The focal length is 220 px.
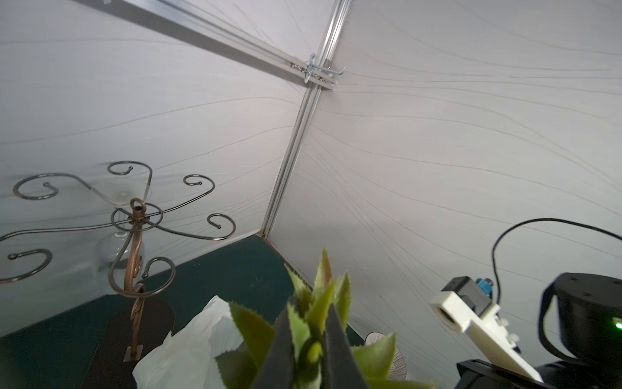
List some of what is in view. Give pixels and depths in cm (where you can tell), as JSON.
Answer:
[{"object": "white plastic bag", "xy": [189, 347]}, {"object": "scrolled metal hook stand", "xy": [134, 215], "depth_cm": 28.2}]

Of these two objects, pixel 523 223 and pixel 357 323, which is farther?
pixel 357 323

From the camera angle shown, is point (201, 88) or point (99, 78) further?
point (201, 88)

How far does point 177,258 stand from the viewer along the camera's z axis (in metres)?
0.60

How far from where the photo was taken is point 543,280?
0.44m

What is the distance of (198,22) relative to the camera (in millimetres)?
319

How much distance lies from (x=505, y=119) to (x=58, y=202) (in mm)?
826

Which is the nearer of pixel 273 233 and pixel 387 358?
pixel 387 358

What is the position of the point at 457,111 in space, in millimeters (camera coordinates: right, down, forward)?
(337, -159, 489)

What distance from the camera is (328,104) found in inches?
26.36

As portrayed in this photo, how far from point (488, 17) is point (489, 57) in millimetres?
71

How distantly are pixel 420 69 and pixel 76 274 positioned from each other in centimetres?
84.1

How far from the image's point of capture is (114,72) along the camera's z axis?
31.9cm

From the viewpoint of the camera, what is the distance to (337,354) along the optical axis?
0.07m

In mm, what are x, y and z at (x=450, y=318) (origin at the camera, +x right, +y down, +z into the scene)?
(147, 125, 223)

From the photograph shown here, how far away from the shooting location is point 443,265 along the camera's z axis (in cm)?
54.0

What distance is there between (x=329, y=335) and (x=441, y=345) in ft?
2.26

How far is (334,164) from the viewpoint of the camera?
2.229 feet
